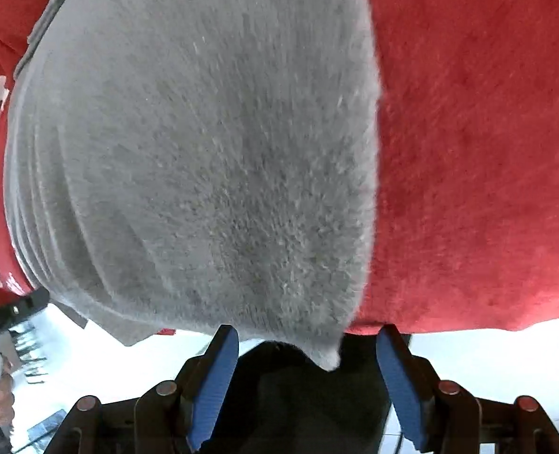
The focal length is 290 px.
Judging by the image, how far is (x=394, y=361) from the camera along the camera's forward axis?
0.273 ft

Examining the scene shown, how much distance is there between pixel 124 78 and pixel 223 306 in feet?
0.292

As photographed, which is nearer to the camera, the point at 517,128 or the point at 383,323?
the point at 517,128

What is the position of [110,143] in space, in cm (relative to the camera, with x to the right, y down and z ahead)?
(-5.8, -2.9, 8.5)

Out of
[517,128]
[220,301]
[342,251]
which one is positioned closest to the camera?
[517,128]

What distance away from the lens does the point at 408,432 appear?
0.065 m

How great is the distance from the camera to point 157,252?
0.105 m

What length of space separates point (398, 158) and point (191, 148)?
2.20 inches

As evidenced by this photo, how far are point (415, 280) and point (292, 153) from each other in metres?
0.056

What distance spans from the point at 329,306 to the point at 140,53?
100 millimetres

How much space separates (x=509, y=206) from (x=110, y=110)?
0.404 feet

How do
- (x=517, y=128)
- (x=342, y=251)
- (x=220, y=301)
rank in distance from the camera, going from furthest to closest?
(x=220, y=301)
(x=342, y=251)
(x=517, y=128)

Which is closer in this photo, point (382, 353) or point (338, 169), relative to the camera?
point (338, 169)

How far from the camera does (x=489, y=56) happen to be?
46 millimetres

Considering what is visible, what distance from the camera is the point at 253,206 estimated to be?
0.082 m

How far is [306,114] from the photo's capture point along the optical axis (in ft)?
0.214

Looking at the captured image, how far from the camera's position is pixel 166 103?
0.073 m

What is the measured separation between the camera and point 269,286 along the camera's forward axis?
3.77 inches

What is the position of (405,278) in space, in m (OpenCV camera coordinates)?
(0.040, 0.016, 0.086)

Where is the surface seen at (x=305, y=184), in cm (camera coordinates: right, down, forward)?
(0.6, -1.1, 7.4)

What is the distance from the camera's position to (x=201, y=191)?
85 mm

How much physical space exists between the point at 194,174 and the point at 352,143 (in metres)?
0.045

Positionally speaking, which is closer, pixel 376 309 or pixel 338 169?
pixel 338 169
